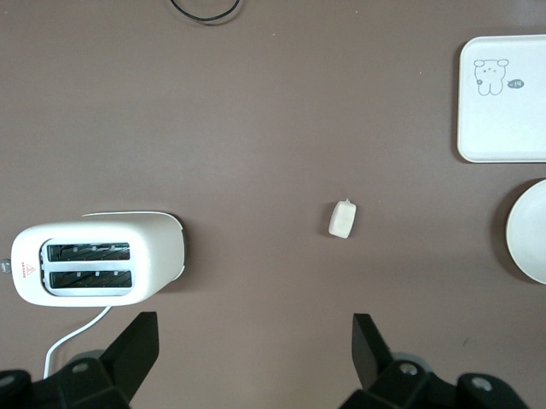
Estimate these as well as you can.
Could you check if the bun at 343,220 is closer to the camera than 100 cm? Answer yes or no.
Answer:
Yes
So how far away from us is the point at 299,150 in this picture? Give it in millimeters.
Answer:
I'd estimate 619 mm.
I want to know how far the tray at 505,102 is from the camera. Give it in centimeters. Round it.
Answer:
Close to 59 cm.
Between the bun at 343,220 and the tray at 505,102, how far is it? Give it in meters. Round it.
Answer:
Best guess: 0.36 m.
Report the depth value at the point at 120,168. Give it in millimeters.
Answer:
Roughly 640 mm from the viewpoint.
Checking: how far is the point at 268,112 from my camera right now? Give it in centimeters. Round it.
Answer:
Depth: 62 cm.
